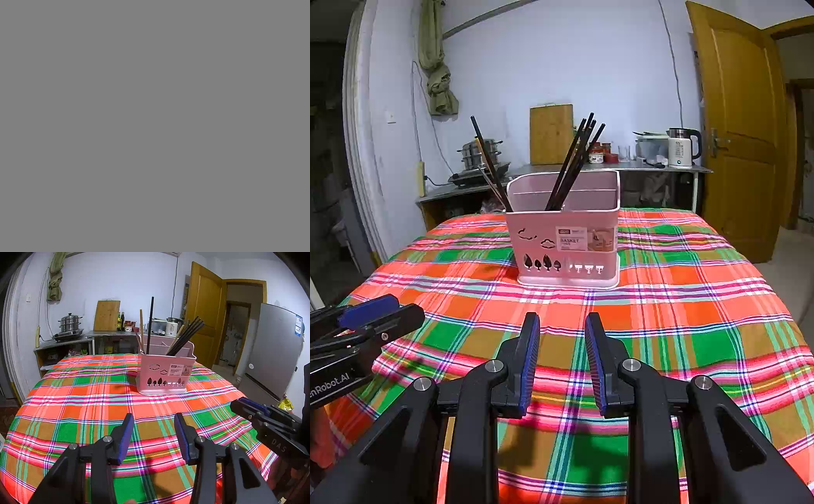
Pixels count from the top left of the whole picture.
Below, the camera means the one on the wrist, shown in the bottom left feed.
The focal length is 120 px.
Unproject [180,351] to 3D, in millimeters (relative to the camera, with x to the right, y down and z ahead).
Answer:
(77, -95, 321)

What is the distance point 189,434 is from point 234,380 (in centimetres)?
290.0

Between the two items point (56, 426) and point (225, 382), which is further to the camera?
point (225, 382)

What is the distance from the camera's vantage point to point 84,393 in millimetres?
272

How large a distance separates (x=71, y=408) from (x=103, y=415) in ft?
0.28

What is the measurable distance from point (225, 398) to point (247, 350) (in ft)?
9.14

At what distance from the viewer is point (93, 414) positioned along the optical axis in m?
0.22

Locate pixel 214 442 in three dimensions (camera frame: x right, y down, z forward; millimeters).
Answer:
(123, 115, 197)

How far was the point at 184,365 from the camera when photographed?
0.29m

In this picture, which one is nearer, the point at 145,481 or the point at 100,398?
the point at 145,481

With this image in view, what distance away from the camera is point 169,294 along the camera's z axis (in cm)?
141.7

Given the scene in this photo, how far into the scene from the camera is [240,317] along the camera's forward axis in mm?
2325

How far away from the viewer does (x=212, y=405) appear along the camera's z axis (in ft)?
0.98

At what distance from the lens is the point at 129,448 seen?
0.580 ft

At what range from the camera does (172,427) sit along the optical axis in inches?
8.97

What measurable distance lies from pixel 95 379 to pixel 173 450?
0.946ft
